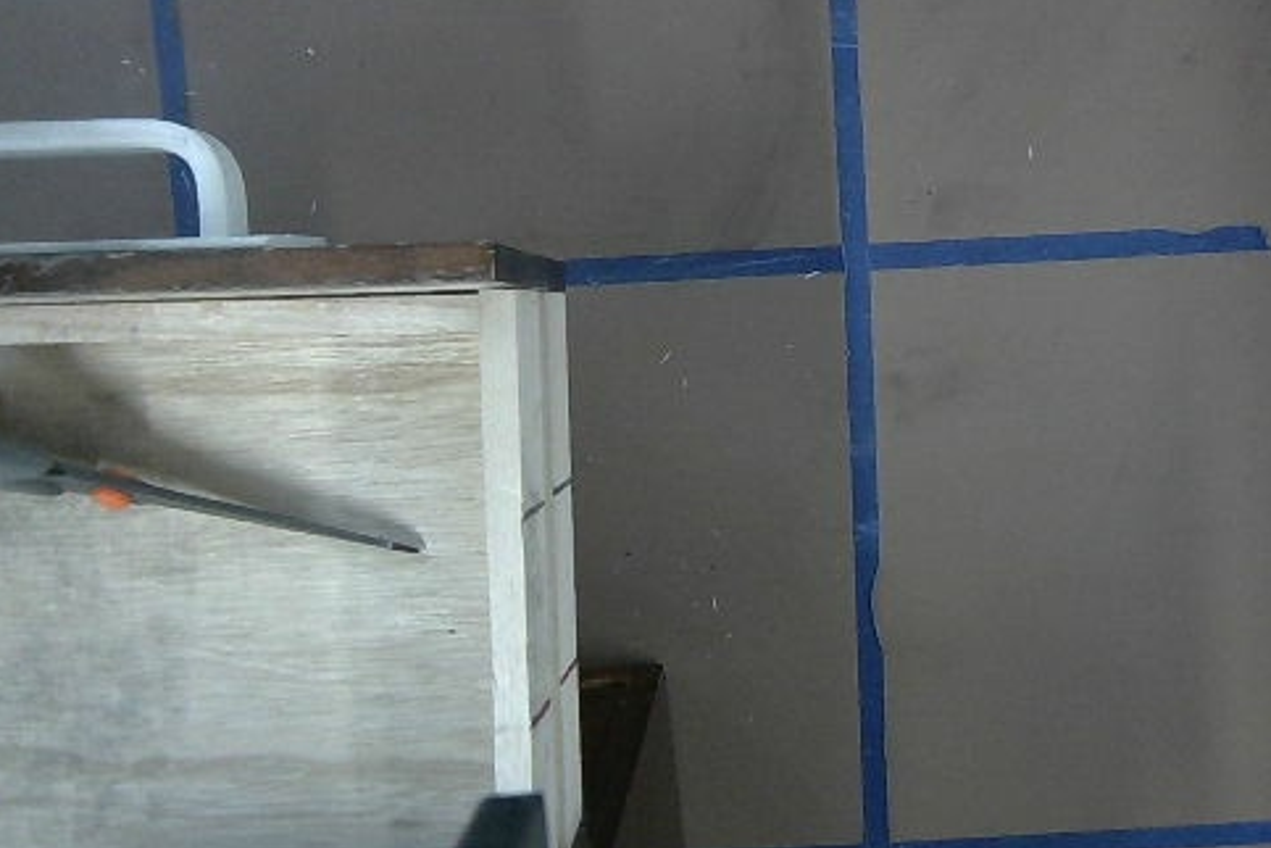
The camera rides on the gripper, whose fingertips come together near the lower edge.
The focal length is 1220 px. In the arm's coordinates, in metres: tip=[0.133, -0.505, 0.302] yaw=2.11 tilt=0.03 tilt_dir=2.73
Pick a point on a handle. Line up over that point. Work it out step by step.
Handle: pixel (111, 138)
Spot straight below the gripper: (843, 451)
Error right in the picture ≈ -0.182 m
Error up in the picture ≈ 0.107 m
Picture right, in the arm's axes = (cos(yaw), sin(yaw)) = (cos(2.11), sin(2.11)) = (-0.513, 0.858)
Picture up, in the arm's axes = (-sin(yaw), cos(yaw)) = (-0.858, -0.513)
Move = error right × picture right + error up × picture up = -0.182 × (-0.513, 0.858) + 0.107 × (-0.858, -0.513) = (0.002, -0.211) m
Target = tip + move = (0.133, -0.505) + (0.002, -0.211) = (0.135, -0.716) m
Length of the move = √(0.002² + (-0.211)²) = 0.211 m
Lined up before moving (within 0.02 m)? 0.211 ≥ 0.02, so no
